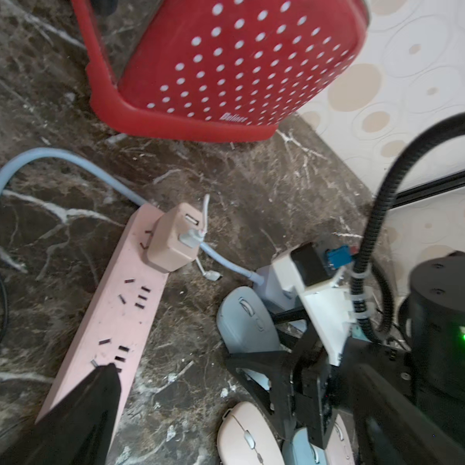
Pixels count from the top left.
- Gripper's trailing side when heading for the pink power strip, camera view: right or left?
- Right.
- For the shortest reach from an image edge to the pink power strip, should the arm enter from the left or right edge?
- Left.
- Holding the pink adapter still, which way must the gripper be shifted, left or right as the camera sees it, to end up at the pink adapter?
- Left.
